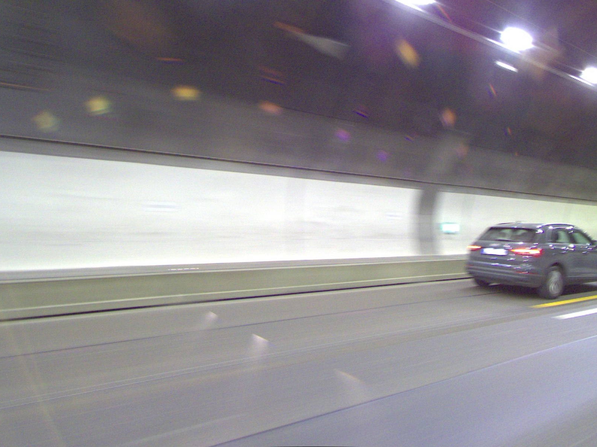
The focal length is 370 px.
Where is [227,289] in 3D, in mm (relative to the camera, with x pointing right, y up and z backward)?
(-1311, -1179, -6920)

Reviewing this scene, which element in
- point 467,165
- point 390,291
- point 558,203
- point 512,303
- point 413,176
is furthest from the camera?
point 558,203

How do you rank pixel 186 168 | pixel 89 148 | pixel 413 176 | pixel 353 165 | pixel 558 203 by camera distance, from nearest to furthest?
pixel 89 148 < pixel 186 168 < pixel 353 165 < pixel 413 176 < pixel 558 203

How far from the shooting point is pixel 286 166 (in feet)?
43.3

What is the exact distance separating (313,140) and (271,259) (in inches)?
170

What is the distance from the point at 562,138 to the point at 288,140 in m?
15.2

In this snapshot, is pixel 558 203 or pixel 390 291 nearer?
pixel 390 291

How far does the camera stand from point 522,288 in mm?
6961

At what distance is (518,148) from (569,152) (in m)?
4.51

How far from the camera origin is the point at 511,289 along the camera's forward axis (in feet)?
22.0

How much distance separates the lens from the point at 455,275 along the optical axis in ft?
23.3

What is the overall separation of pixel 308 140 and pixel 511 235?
25.4 ft

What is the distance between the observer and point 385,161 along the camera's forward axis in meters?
15.0

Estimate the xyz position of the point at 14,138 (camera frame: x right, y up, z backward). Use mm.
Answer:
(-7142, 2067, -9623)

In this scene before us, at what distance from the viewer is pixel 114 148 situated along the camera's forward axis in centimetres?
1061

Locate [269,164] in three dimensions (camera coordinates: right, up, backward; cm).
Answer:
(-100, 198, -1287)

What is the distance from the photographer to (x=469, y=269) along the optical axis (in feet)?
22.8

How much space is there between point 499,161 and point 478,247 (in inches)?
518

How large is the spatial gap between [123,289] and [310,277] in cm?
355

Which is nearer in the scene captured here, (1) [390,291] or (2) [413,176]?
(1) [390,291]

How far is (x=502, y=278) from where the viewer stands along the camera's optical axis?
6.75m

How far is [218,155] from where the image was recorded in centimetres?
1193

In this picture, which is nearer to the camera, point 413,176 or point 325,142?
point 325,142
